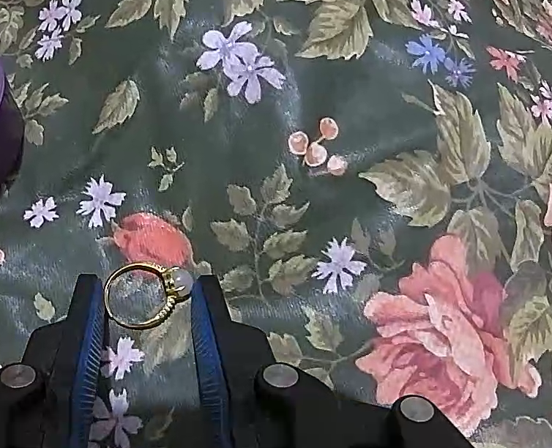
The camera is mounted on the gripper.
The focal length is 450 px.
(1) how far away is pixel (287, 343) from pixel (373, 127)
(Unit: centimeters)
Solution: Around 6.7 cm.
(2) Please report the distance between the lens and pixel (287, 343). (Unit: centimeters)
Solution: Somewhere near 12.2 cm.
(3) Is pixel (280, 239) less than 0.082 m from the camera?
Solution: no
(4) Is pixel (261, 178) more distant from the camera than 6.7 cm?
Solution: yes
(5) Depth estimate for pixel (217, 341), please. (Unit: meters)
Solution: Roughly 0.093 m.
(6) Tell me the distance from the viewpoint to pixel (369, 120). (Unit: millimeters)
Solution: Close to 134 mm.
